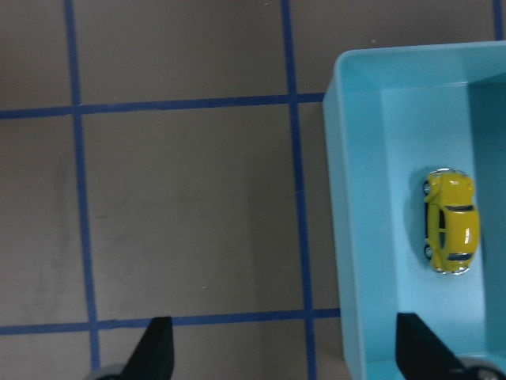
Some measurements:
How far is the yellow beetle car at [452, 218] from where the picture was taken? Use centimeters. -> About 36.6 cm.
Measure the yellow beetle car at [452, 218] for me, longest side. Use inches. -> About 4.3 in.
